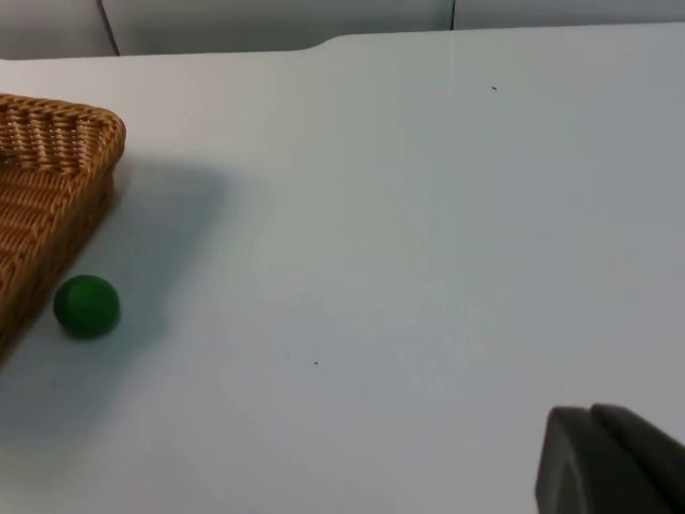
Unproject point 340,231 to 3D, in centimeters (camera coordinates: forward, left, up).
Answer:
(54.8, 0.0, 3.7)

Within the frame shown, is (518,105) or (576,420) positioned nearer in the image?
(576,420)

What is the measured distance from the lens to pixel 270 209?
22.46 inches

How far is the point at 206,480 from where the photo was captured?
408mm

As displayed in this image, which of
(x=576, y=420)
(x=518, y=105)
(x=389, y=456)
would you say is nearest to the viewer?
(x=576, y=420)

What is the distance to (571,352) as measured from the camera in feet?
1.500

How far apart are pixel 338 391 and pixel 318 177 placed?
228mm

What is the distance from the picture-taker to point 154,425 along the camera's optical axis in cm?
43.5

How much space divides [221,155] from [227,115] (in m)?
0.067

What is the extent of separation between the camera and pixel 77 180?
0.510 meters

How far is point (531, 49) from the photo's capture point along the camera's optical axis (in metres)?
0.720

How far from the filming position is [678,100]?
2.123ft

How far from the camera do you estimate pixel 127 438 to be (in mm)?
430

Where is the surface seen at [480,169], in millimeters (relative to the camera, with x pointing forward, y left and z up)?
(592, -126, 96)

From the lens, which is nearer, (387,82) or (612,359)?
(612,359)

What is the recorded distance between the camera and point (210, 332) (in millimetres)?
484

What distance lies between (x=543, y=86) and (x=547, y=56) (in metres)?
0.058

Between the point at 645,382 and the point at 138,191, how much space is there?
0.442 meters

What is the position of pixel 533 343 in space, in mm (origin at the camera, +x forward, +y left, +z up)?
(464, -136, -48)

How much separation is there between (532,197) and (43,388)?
1.357 feet

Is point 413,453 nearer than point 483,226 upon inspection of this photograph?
Yes

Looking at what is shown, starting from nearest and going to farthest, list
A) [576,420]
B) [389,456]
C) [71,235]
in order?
1. [576,420]
2. [389,456]
3. [71,235]

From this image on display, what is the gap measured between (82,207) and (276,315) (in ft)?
0.574
